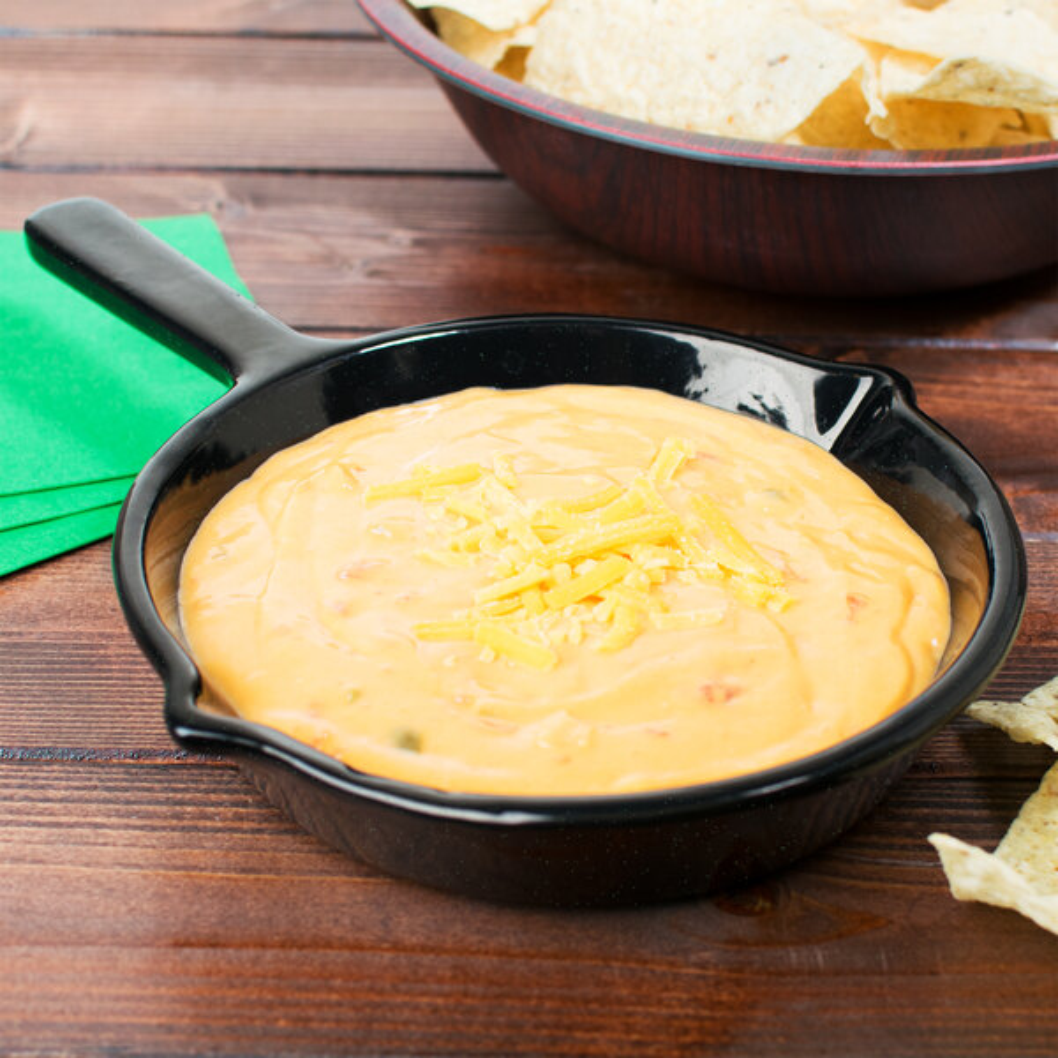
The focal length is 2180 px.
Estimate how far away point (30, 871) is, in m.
0.321
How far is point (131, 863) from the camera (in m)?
0.322
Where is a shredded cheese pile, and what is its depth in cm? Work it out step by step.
Location: (581, 558)
Edges: (365, 498), (782, 575)
Size in the image = √((782 − 365)² + (575 − 498)²) = 424 px
Physical size ≈ 6.6 cm
Distance = focal length × physical size / size in the image = 2180 × 6.6 / 424 = 33.9 cm
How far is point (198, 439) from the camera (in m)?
0.366
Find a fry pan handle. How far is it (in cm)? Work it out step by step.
Location: (163, 290)
Edges: (32, 216), (300, 360)
Size in the image = √((300 − 32)² + (360 − 216)²) = 304 px
Physical size ≈ 5.6 cm
Distance = focal length × physical size / size in the image = 2180 × 5.6 / 304 = 40.2 cm
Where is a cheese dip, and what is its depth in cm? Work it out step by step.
Location: (561, 593)
Edges: (180, 588), (947, 598)
Size in the image = √((947 − 180)² + (598 − 588)²) = 767 px
Physical size ≈ 11.8 cm
Distance = focal length × physical size / size in the image = 2180 × 11.8 / 767 = 33.5 cm
